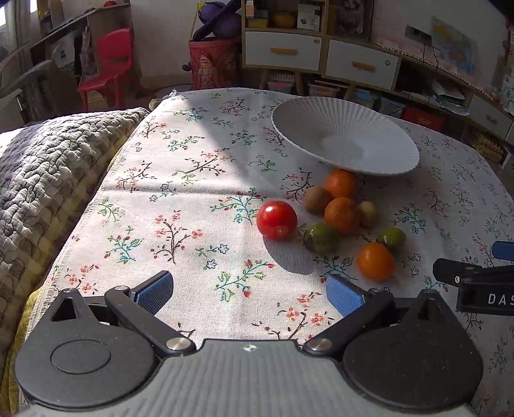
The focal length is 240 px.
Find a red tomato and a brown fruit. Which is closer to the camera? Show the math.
Red tomato: pixel (277, 220), depth ≈ 20.2 cm
Brown fruit: pixel (316, 197), depth ≈ 22.9 cm
Comparison: 20.2 < 22.9
Closer: red tomato
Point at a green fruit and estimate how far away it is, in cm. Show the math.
Position in the image: (322, 238)
Opposite edges: (321, 223), (321, 253)
Size in pixels = 253 - 223 = 30 px
Physical size ≈ 2.6 cm
Distance = focal length · physical size / size in pixels = 240 · 2.6 / 30 = 20.8 cm
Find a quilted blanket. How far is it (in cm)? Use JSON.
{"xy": [54, 162], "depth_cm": 22.6}
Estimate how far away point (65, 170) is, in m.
0.234
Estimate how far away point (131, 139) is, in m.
0.316
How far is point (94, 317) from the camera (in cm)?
6.7
